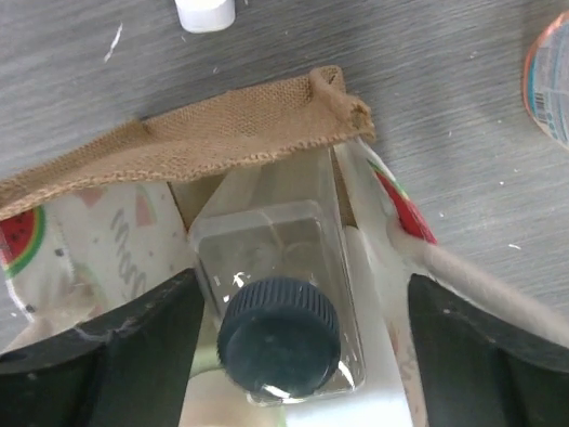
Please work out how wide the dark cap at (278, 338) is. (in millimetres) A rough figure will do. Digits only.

34

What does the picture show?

A clear container with a dark round cap sits in an open bag with watermelon prints, between two dark gripper fingers, above a grey wood-look surface.

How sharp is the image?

Somewhat soft and slightly blurry

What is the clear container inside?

An open bag

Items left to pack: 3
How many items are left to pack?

3 items

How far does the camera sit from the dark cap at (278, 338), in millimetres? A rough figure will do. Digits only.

115

